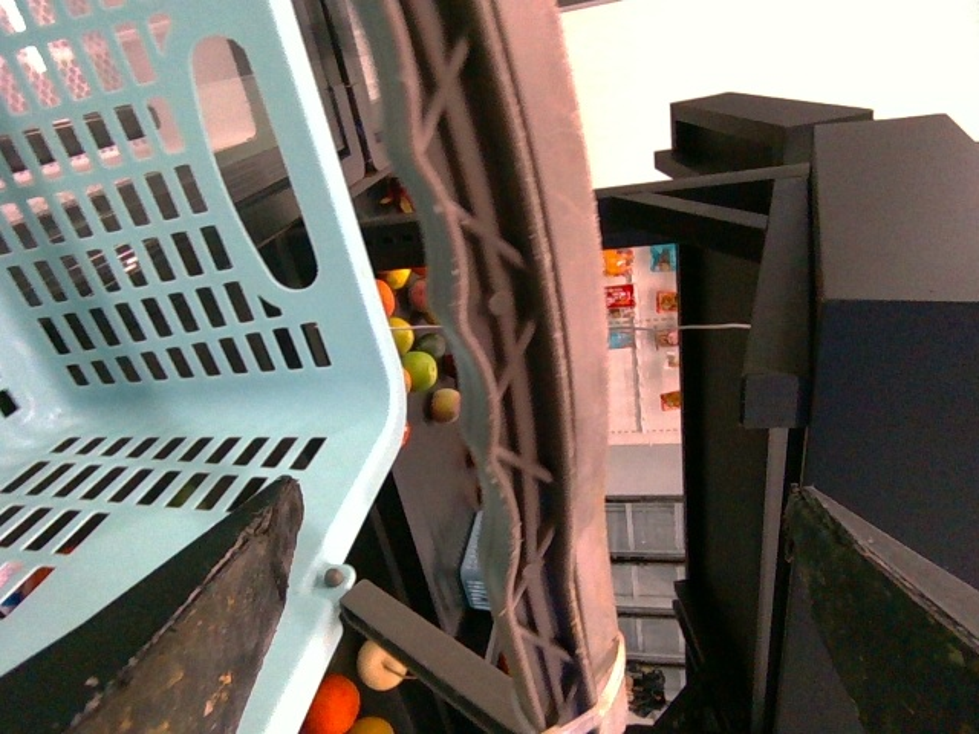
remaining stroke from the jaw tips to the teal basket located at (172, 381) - 0.196 m.
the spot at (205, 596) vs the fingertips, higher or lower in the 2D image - Lower.
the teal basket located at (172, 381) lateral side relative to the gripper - Left.
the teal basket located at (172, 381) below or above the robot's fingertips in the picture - Above.
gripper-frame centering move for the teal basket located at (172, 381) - Left 0.174 m, down 0.093 m.
